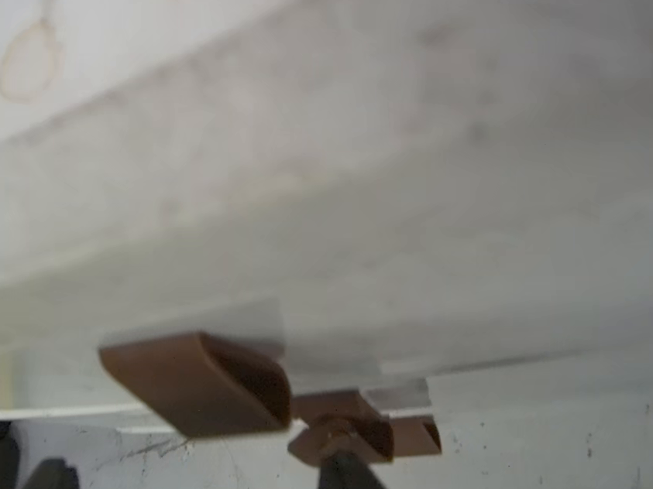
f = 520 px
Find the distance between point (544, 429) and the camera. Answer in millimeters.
260 mm from the camera.
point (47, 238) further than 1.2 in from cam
Yes.
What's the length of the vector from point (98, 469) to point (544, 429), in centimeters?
Close to 24.8 cm.
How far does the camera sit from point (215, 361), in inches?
About 3.0 in from the camera.
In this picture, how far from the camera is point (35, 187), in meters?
Depth: 0.049 m.
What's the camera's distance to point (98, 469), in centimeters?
It's about 32.2 cm away.
